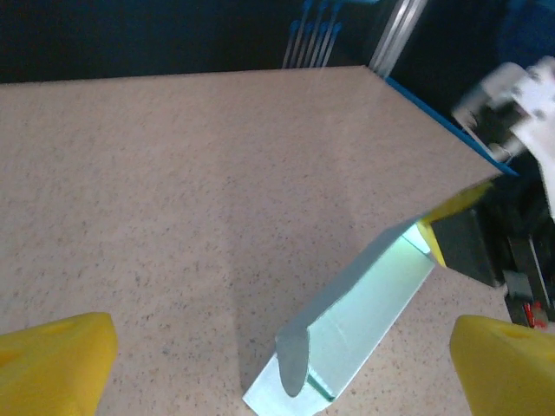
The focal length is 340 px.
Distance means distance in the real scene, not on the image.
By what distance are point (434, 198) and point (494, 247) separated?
33.0 centimetres

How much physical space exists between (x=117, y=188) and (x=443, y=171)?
0.503 metres

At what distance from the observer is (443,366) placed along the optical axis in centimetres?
32.2

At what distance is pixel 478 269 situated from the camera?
21.3 centimetres

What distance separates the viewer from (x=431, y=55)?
727mm

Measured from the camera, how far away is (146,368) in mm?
259

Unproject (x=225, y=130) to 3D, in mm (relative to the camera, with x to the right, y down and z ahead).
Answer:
(-77, -113, 494)

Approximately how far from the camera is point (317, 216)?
421 mm

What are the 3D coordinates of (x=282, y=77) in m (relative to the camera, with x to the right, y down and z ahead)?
(0.009, -0.255, 0.662)

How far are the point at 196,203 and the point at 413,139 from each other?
1.426 ft

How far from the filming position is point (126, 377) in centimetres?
25.2

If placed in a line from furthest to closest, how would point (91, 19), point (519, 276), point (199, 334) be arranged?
point (91, 19) > point (199, 334) > point (519, 276)

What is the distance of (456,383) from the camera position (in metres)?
0.314

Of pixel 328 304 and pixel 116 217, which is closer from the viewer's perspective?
pixel 328 304

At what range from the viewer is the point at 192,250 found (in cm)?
34.2

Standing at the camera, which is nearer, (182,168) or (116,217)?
(116,217)

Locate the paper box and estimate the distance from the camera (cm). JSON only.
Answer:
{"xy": [364, 303], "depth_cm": 21.9}

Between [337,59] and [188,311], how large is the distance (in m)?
0.659
